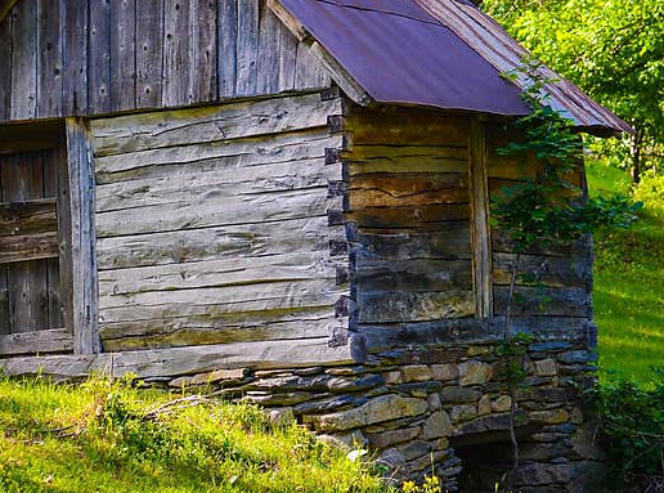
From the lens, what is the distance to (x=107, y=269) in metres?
11.6

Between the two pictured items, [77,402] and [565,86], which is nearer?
[77,402]

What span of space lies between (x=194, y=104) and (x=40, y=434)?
3.37 meters

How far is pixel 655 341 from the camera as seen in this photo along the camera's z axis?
21.2 meters

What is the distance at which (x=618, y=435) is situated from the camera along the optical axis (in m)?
13.5

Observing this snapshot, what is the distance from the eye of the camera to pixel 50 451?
345 inches

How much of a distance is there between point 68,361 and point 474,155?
4.33 m

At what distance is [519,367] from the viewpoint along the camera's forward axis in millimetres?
12131

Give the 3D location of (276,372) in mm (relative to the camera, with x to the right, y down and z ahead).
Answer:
(-486, 1093, 10744)

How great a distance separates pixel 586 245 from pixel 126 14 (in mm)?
5337

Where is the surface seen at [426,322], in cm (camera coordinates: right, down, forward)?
(85, 68, 1115)

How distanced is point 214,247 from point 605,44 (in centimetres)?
1281

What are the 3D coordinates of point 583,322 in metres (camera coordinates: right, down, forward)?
(2.66, 0.80, 13.09)

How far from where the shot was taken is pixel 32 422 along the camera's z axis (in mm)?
9311

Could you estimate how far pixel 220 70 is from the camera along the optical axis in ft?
35.5

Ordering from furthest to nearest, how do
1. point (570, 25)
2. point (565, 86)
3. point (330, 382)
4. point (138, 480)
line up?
1. point (570, 25)
2. point (565, 86)
3. point (330, 382)
4. point (138, 480)

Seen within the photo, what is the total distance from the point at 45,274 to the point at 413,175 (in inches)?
153

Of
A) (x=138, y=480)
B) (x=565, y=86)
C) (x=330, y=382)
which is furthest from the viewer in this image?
(x=565, y=86)

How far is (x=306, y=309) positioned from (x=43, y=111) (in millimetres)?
3400

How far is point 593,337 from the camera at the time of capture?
13.1 metres

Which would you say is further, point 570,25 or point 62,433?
point 570,25

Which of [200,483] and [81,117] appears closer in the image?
[200,483]

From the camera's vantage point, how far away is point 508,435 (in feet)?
40.7
